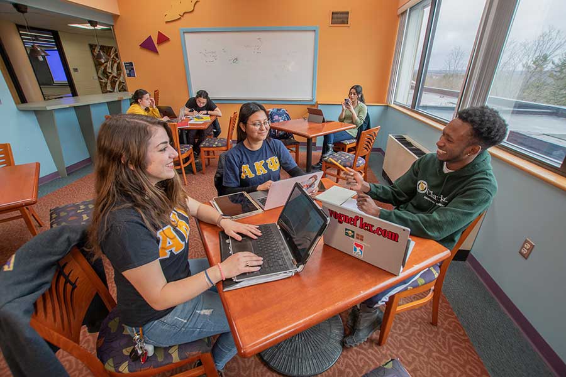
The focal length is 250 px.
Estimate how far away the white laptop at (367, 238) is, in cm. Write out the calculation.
Opposite edges: (327, 226), (409, 254)
Actual size ≈ 30.0 cm
Size in the image = √((409 - 327)² + (254 - 226)²) = 87 px
Depth = focal length · actual size / size in the image = 250 · 30.0 / 87 = 86.2 cm
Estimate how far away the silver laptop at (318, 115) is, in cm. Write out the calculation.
Opposite edges: (308, 120), (332, 121)
Actual size ≈ 35.6 cm
Size in the image = √((332 - 308)² + (121 - 120)²) = 24 px
Depth = focal length · actual size / size in the image = 250 · 35.6 / 24 = 370.8 cm
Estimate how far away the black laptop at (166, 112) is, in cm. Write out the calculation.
Opposite edges: (157, 106), (177, 117)
Actual size ≈ 42.8 cm
Size in the image = √((177 - 157)² + (117 - 106)²) = 23 px
Depth = focal length · actual size / size in the image = 250 · 42.8 / 23 = 465.2 cm
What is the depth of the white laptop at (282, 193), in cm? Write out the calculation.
Opposite edges: (249, 195), (323, 172)
Actual size ≈ 37.8 cm
Size in the image = √((323 - 249)² + (195 - 172)²) = 77 px
Depth = focal length · actual size / size in the image = 250 · 37.8 / 77 = 122.7 cm
